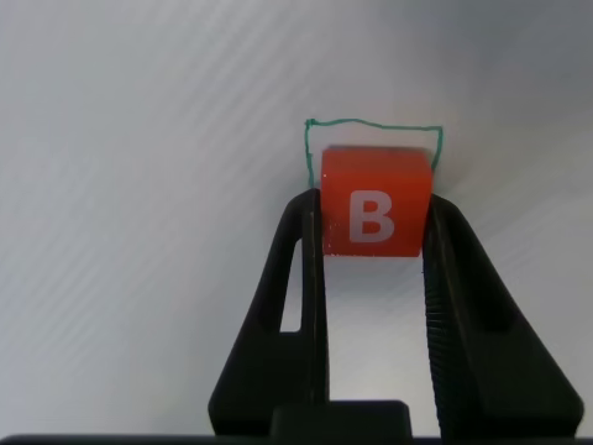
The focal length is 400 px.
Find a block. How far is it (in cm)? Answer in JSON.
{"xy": [376, 178], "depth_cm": 10.9}
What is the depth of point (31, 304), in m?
0.164
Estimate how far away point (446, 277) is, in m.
0.090
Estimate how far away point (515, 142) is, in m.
0.119
